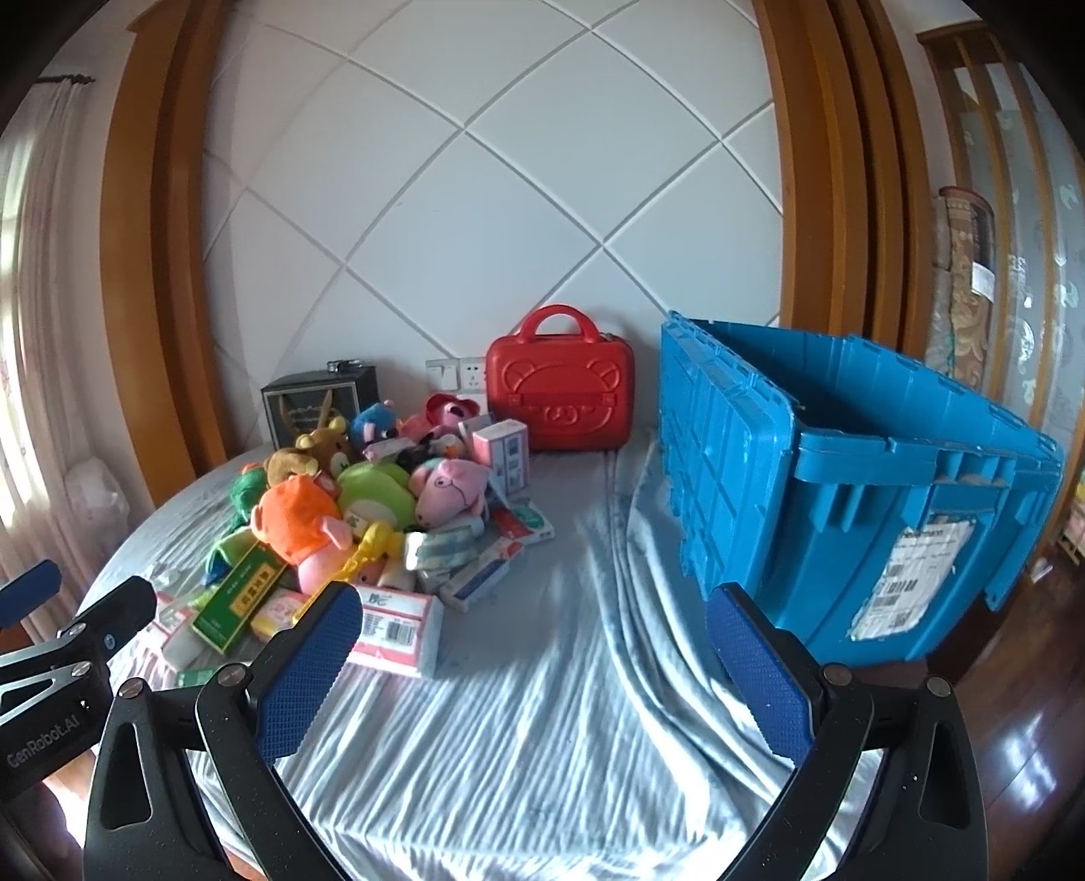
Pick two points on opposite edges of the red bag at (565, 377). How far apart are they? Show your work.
Physical size: about 28.8 cm
Edge pixels: (486, 376), (633, 378)
Size in the image = sqrt((633 - 486)^2 + (378 - 376)^2) = 147 px
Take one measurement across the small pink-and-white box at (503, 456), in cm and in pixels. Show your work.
Physical size: about 9.4 cm
Edge pixels: (474, 457), (527, 456)
Size in the image = sqrt((527 - 474)^2 + (457 - 456)^2) = 53 px
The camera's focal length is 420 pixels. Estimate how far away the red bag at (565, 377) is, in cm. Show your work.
Depth = focal length * physical size / size in the image = 420 * 28.8 / 147 = 82.3 cm
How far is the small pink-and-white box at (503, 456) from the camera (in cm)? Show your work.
Depth = focal length * physical size / size in the image = 420 * 9.4 / 53 = 74.5 cm
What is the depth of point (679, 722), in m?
0.318
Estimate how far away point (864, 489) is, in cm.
20.6
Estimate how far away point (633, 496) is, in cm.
69.7
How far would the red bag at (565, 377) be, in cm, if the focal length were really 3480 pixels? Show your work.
Depth = focal length * physical size / size in the image = 3480 * 28.8 / 147 = 681.8 cm
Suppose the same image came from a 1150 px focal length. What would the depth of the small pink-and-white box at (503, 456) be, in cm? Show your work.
Depth = focal length * physical size / size in the image = 1150 * 9.4 / 53 = 204.0 cm
